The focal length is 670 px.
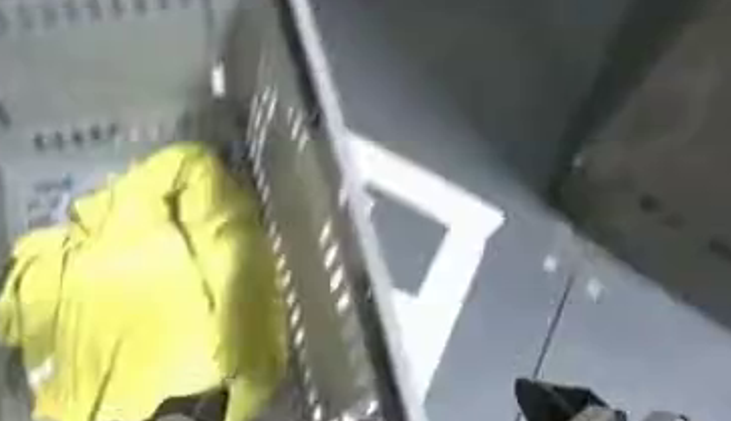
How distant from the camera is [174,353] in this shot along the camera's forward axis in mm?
519

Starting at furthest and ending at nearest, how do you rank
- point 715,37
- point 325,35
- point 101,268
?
point 325,35 > point 101,268 > point 715,37

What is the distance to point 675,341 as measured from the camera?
64.9 centimetres

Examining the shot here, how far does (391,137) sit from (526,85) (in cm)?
17.5

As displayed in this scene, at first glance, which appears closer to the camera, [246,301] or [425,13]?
[246,301]

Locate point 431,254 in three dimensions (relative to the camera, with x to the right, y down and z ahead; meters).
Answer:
(0.065, 0.044, 0.661)

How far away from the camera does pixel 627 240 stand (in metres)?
0.645

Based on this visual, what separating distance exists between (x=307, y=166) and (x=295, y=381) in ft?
0.708

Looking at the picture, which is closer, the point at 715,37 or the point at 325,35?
the point at 715,37

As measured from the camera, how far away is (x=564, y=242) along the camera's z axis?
68.2 centimetres

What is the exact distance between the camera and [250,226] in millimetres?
583

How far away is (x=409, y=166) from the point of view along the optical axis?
701mm

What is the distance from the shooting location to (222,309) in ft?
1.787

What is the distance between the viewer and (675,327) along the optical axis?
0.655 metres

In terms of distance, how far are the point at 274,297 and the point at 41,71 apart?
0.877 feet

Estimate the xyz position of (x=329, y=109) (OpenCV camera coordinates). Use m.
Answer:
(-0.023, -0.062, 0.413)

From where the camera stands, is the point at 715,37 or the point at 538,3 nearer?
the point at 715,37

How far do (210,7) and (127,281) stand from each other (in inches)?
9.04

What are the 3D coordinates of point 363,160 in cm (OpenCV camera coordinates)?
(-0.3, -5.2, 69.4)

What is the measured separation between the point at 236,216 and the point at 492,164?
0.941 ft

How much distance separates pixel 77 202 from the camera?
0.598 meters

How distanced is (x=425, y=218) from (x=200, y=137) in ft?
0.784

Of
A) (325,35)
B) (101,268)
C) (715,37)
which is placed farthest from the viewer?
(325,35)
